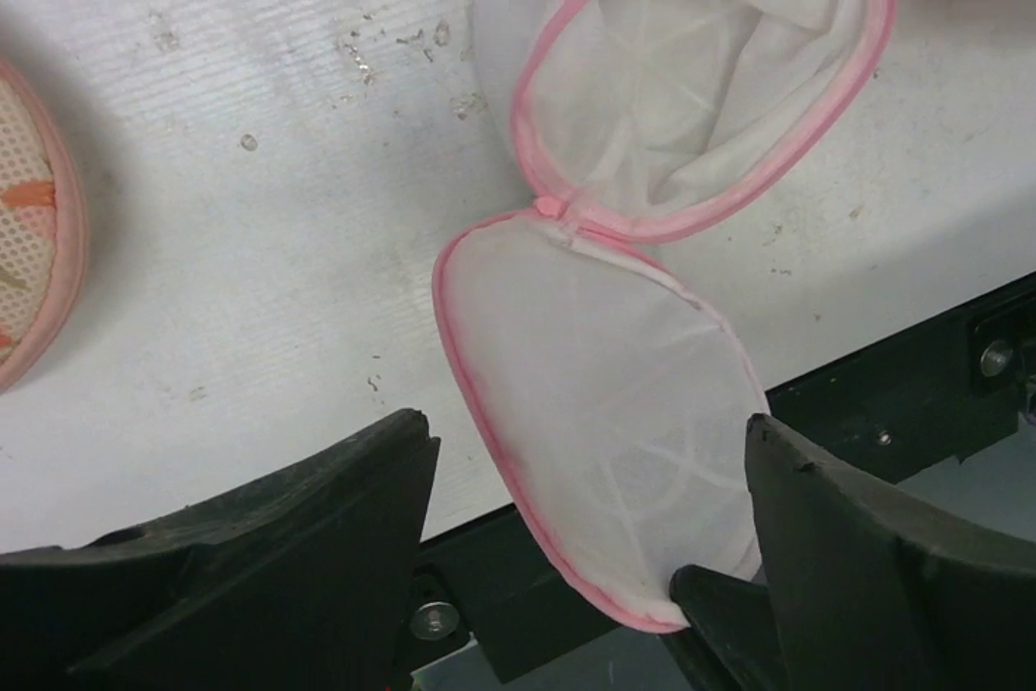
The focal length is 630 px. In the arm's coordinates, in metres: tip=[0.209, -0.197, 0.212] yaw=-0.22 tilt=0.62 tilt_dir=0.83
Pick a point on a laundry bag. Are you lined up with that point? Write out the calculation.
Laundry bag: at (633, 395)
Going straight down, the gripper lands at: (473, 259)
Gap right in the picture: about 0.036 m
Gap up in the picture: about -0.023 m
Picture right, in the arm's axes = (cos(yaw), sin(yaw)) = (cos(-0.22), sin(-0.22)) = (0.976, -0.218)
Picture up, in the arm's axes = (-sin(yaw), cos(yaw)) = (0.218, 0.976)
Move = gap right * picture right + gap up * picture up = 0.036 * (0.976, -0.218) + (-0.023) * (0.218, 0.976) = (0.030, -0.030) m
New position = tip + move = (0.209, -0.197) + (0.030, -0.030) = (0.239, -0.227) m
Distance to move = sqrt(0.030^2 + (-0.030)^2) = 0.042 m
Lined up (within 0.02 m)? 0.042 >= 0.02, so no
